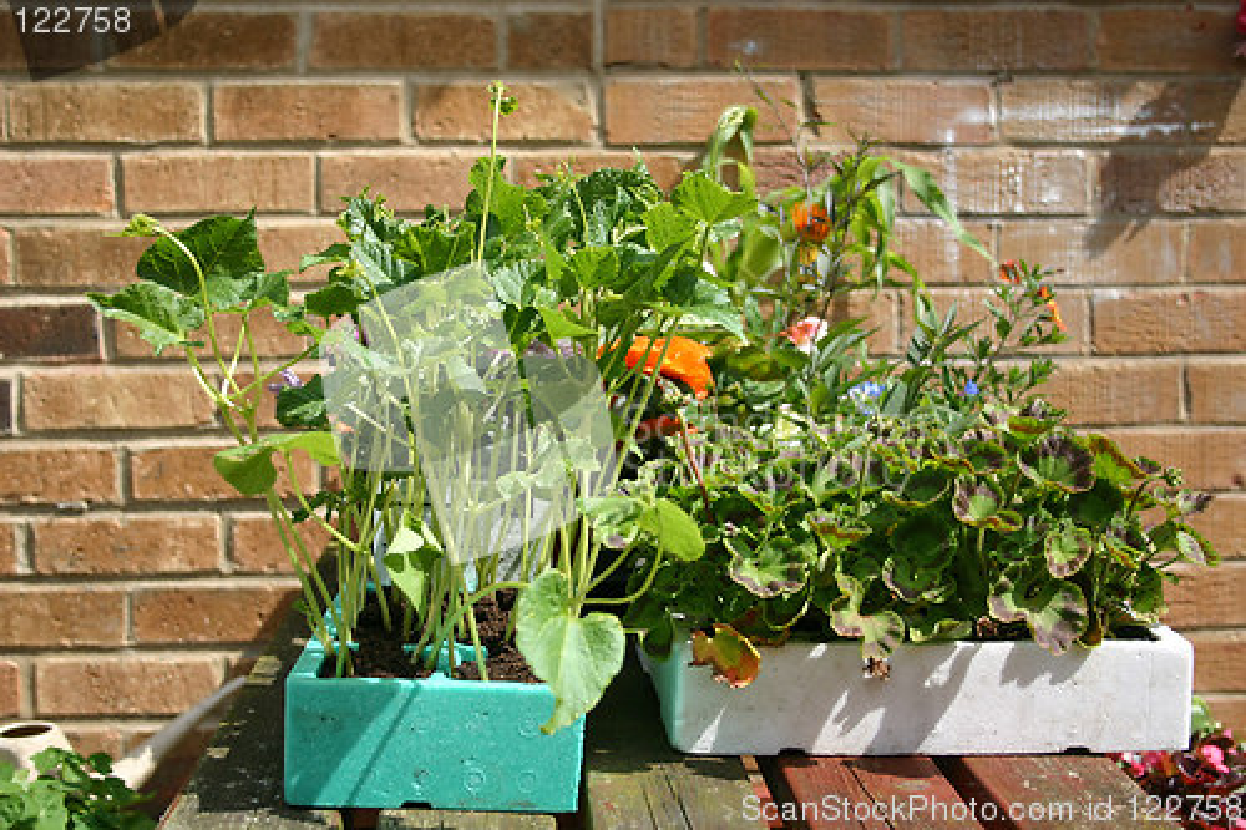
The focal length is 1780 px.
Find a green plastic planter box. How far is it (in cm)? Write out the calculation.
Pixel: (424, 744)
Opposite edges: (287, 729), (581, 758)
Size in the image = sqrt((581 - 287)^2 + (758 - 729)^2) = 295 px
Physical size ≈ 23.7 cm
Depth = focal length * physical size / size in the image = 1780 * 23.7 / 295 = 143.0 cm
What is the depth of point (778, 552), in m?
1.528
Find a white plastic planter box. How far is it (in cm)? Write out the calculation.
Pixel: (938, 701)
Opposite edges: (664, 706), (1187, 691)
Size in the image = sqrt((1187 - 664)^2 + (706 - 691)^2) = 523 px
Physical size ≈ 46.2 cm
Depth = focal length * physical size / size in the image = 1780 * 46.2 / 523 = 157.2 cm
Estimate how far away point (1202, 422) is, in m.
2.243
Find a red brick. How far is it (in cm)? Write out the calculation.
Pixel: (228, 335)
Opposite edges: (115, 342), (300, 337)
Size in the image = sqrt((300 - 115)^2 + (342 - 337)^2) = 185 px
Physical size ≈ 22.5 cm
Depth = focal length * physical size / size in the image = 1780 * 22.5 / 185 = 216.5 cm
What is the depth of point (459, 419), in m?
1.425
